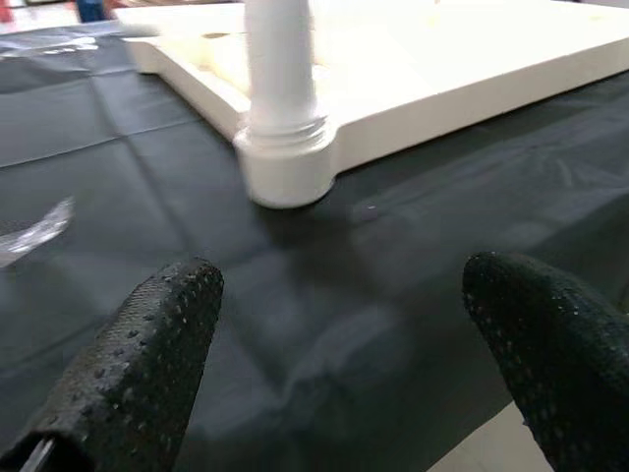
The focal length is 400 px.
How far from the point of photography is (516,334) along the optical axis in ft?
0.263

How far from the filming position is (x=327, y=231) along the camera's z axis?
0.715 ft

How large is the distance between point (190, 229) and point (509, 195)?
189 mm

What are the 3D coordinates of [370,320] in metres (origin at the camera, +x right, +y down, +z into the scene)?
(0.024, 0.037, 0.173)

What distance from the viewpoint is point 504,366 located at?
8.4 cm

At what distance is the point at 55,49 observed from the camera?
50.2 centimetres

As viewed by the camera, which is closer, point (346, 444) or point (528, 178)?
point (346, 444)

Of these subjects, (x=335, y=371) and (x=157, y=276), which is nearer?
(x=157, y=276)

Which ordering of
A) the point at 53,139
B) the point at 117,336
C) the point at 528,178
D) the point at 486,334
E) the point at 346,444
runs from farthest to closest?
the point at 53,139 → the point at 528,178 → the point at 346,444 → the point at 486,334 → the point at 117,336

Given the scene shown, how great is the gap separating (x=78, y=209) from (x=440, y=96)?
23.8cm

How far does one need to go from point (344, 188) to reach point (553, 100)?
0.740 ft

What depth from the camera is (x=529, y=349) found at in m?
0.076

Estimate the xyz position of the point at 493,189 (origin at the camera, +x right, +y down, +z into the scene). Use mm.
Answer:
(110, -29, 244)

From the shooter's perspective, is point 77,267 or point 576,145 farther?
point 576,145

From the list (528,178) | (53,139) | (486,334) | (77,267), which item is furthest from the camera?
(53,139)

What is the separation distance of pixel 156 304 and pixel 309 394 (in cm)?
9.7

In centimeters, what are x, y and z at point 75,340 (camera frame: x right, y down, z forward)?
(-10.1, 4.4, 16.6)

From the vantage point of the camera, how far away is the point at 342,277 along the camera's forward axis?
19.2 centimetres

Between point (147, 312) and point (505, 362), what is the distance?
0.072m

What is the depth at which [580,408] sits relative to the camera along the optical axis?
0.063 meters

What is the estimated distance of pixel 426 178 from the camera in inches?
10.04

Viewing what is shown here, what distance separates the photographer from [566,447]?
0.065m

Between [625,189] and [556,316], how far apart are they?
0.230 m
